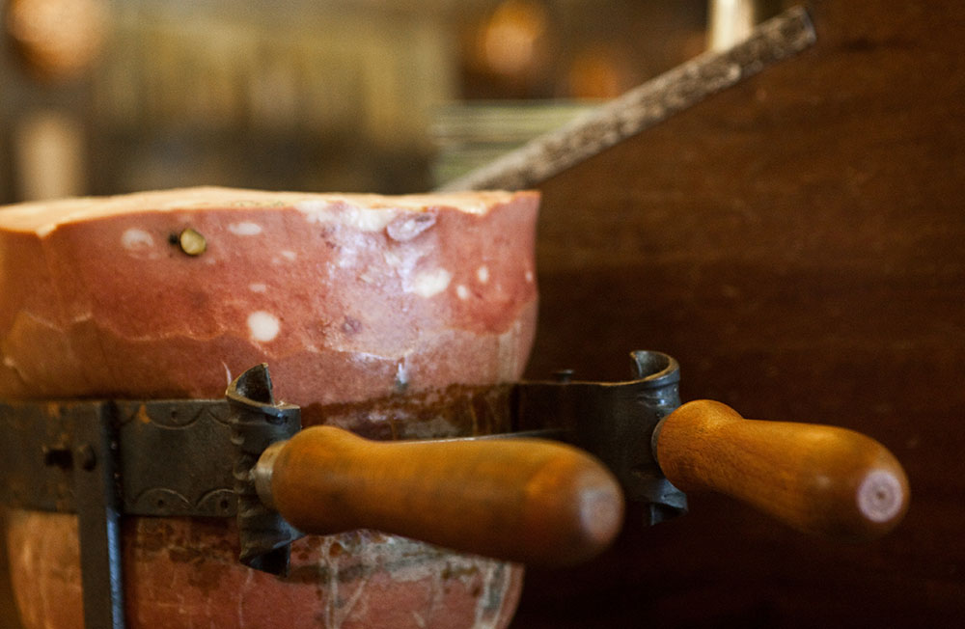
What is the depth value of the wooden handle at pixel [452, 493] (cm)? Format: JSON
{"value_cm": 42.3}
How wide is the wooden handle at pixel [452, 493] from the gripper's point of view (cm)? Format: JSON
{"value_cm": 3.3}
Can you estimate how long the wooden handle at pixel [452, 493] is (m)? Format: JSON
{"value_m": 0.110}
